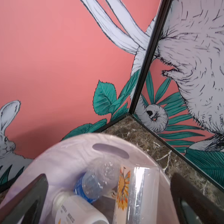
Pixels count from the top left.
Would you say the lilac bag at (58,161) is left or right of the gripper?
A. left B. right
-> A
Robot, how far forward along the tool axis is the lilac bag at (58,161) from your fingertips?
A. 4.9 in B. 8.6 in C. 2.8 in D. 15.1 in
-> A
